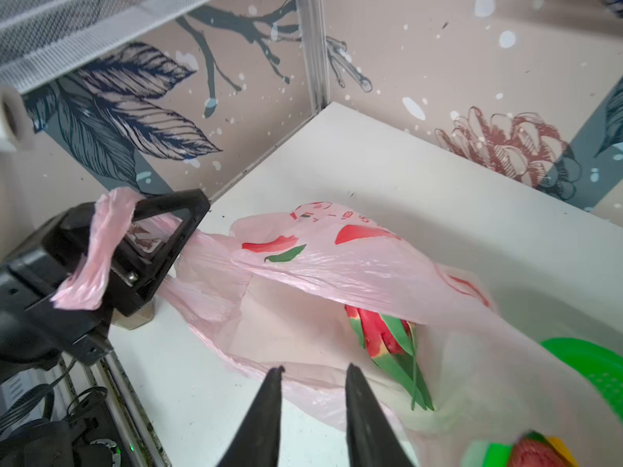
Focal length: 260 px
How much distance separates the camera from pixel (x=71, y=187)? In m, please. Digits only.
0.451

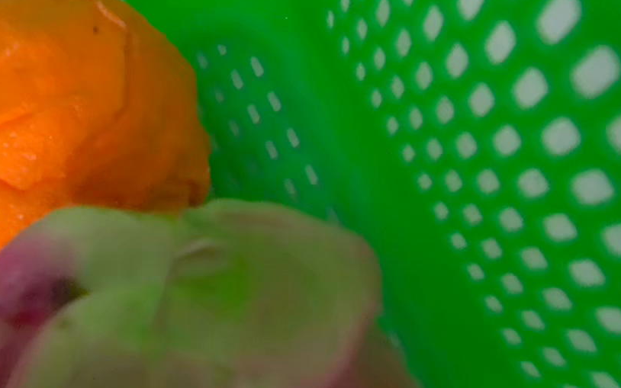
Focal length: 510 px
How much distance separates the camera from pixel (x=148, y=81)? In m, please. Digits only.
0.101

